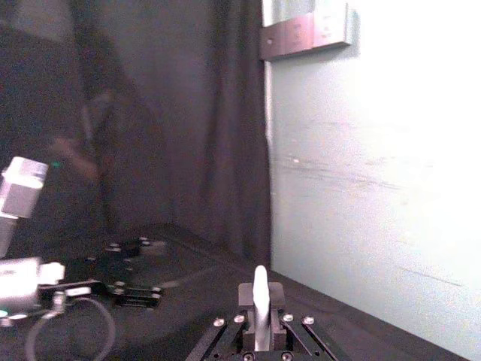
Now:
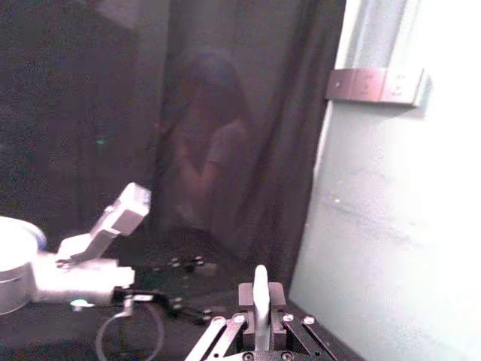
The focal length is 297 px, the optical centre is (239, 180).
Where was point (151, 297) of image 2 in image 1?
[88, 289]
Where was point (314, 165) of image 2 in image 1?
[266, 130]
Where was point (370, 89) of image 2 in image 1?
[302, 37]
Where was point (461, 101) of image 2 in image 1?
[389, 27]
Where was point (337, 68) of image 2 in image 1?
[265, 25]
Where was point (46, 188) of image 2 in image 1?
out of view
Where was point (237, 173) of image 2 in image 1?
[188, 154]
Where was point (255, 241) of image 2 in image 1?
[225, 220]
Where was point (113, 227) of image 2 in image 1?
[5, 210]
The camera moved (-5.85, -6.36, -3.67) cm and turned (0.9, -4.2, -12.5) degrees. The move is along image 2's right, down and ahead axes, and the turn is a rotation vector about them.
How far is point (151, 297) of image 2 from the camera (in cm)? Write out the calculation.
Match in image 1: (88, 289)
Lens distortion: small
Corrected for the turn = (88, 289) rotated by (-0.9, 4.2, 12.5) degrees = (94, 258)
Shift in x = 94 − 151 = -57 px
Pixels from centre = 94 − 239 = -145 px
Depth = (focal length × move right − pixels from centre × move ahead) ÷ shift = (297 × (-5.85) − (-145) × (-3.67)) ÷ (-57) = (-1737.45 − 532.15) ÷ (-57) = -2269.6 ÷ (-57) = 39.8 cm
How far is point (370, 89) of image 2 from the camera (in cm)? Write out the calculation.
Match in image 1: (302, 37)
Lens distortion: small
Corrected for the turn = (302, 37) rotated by (-0.9, 4.2, 12.5) degrees = (354, 59)
Shift in y = 59 − 89 = -30 px
Pixels from centre = 59 − 180 = -121 px
Depth = (focal length × move down − pixels from centre × move ahead) ÷ shift = (297 × (-6.36) − (-121) × (-3.67)) ÷ (-30) = (-1888.92 − 444.07) ÷ (-30) = -2332.99 ÷ (-30) = 77.8 cm
